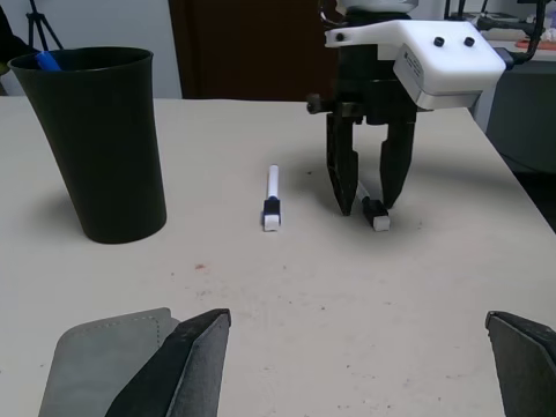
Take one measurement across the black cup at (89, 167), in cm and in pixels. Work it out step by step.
True span ≈ 13.1 cm
Endpoints: (79, 48), (96, 240)
Span in the image = √((96 - 79)² + (240 - 48)²) = 193 px
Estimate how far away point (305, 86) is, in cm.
197.6
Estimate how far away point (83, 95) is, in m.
0.248
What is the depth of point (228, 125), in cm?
53.9
